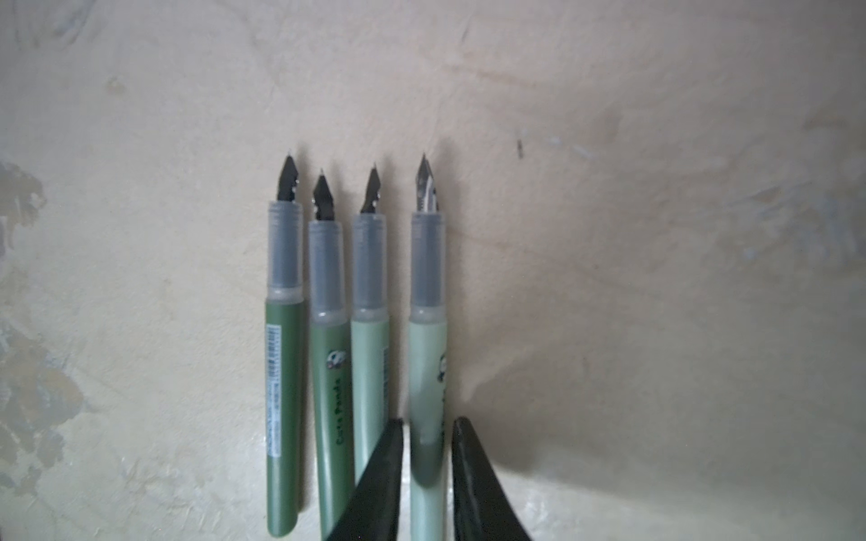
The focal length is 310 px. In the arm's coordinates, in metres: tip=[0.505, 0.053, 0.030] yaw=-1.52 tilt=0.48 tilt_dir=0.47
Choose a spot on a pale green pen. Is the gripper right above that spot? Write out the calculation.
Pale green pen: at (371, 322)
Going straight down, the gripper lands at: (424, 440)
Error right in the picture ≈ -0.016 m
Error up in the picture ≈ 0.034 m
Picture right, in the arm's axes = (cos(yaw), sin(yaw)) = (cos(-1.52), sin(-1.52)) = (0.051, -0.999)
Picture up, in the arm's axes = (-sin(yaw), cos(yaw)) = (0.999, 0.051)
Move = error right · picture right + error up · picture up = -0.016 · (0.051, -0.999) + 0.034 · (0.999, 0.051) = (0.033, 0.018) m
Target = tip + move = (0.505, 0.053) + (0.033, 0.018) = (0.538, 0.071) m
Length of the move = √(0.033² + 0.018²) = 0.038 m
Lined up (within 0.02 m)? 0.038 ≥ 0.02, so no
